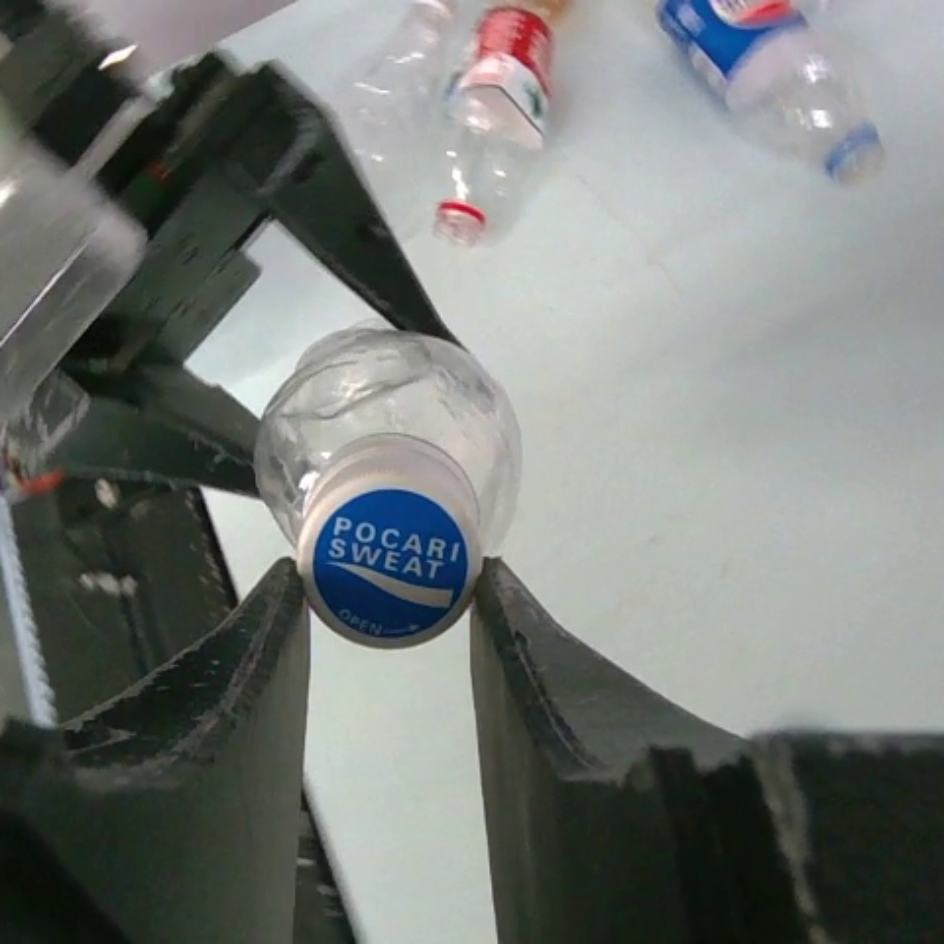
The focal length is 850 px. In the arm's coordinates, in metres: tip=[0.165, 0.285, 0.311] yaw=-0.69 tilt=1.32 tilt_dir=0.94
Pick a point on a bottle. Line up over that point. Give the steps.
Bottle: pixel (408, 549)
Going straight down, the gripper lands at: (390, 574)
Error right in the image ≈ 0.007 m
Error up in the image ≈ -0.003 m
Image right, in the arm's axes = (cos(yaw), sin(yaw)) = (cos(-0.69), sin(-0.69)) = (0.771, -0.637)
Image up, in the arm's axes = (-sin(yaw), cos(yaw)) = (0.637, 0.771)
Move = error right * image right + error up * image up = 0.007 * (0.771, -0.637) + (-0.003) * (0.637, 0.771) = (0.003, -0.007) m
New position = tip + move = (0.165, 0.285) + (0.003, -0.007) = (0.168, 0.278) m
Length of the move = sqrt(0.003^2 + (-0.007)^2) = 0.008 m
Lined up to begin with (within 0.02 m)? 0.008 < 0.02, so yes
